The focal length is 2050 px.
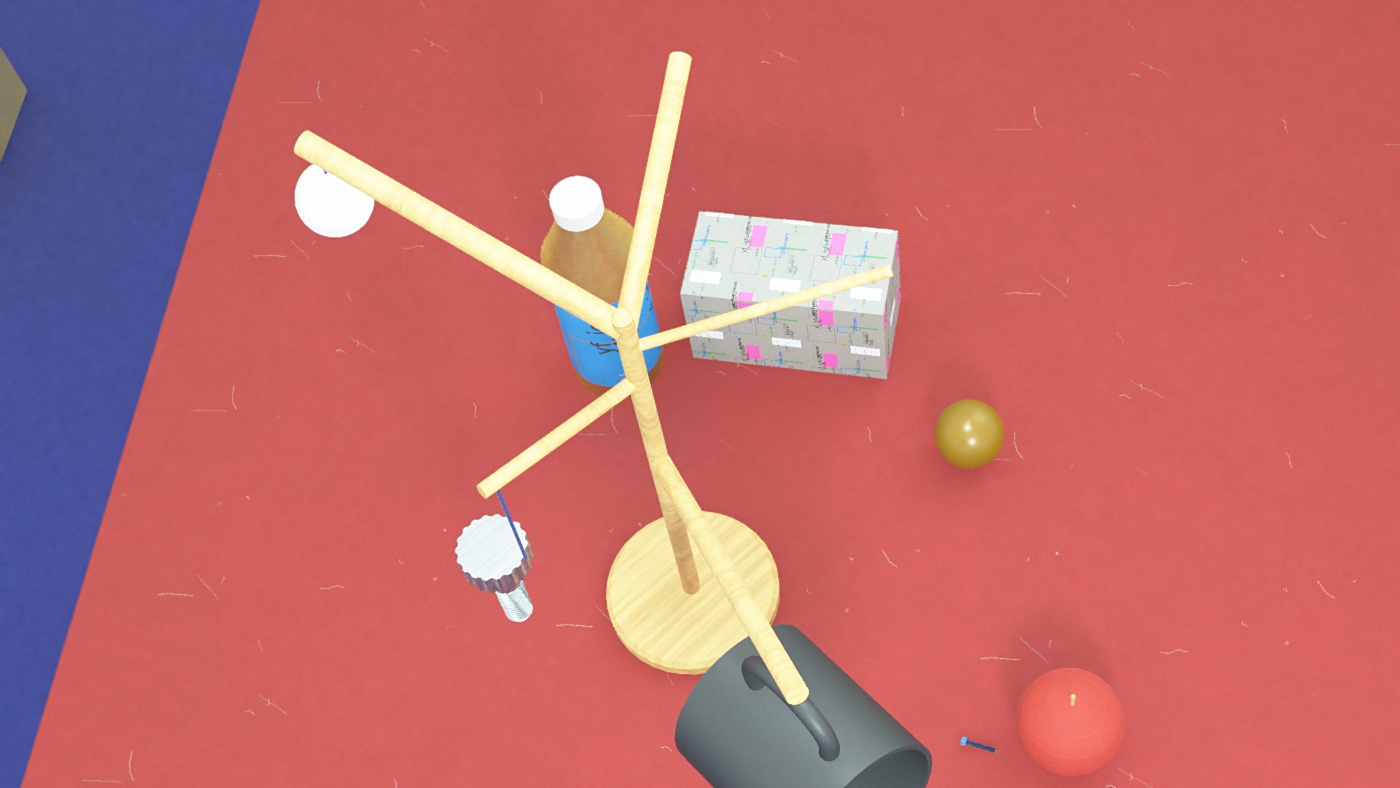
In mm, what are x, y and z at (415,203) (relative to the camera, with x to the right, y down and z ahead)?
(-139, -93, 1001)

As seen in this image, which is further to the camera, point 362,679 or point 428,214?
point 362,679

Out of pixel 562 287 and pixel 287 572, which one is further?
pixel 287 572

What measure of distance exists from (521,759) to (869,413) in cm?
31.0

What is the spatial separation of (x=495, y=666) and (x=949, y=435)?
310 millimetres

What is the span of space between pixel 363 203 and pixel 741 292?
30.9cm

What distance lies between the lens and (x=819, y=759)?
98.6 cm

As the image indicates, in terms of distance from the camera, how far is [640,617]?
1.240m

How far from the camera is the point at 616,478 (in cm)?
130.6

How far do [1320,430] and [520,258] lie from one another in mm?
552

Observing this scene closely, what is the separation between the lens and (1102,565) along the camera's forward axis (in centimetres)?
124.0

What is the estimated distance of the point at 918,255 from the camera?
1367mm

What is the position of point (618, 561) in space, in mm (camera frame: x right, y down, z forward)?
(-50, 103, 1261)

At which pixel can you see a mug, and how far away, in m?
[787,737], 0.997 m

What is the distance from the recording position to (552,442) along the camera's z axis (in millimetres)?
1010

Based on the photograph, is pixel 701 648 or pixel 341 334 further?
pixel 341 334

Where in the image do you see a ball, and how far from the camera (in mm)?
[330, 204], 1027 mm

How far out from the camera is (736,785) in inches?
39.86

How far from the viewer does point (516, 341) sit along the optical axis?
53.81 inches
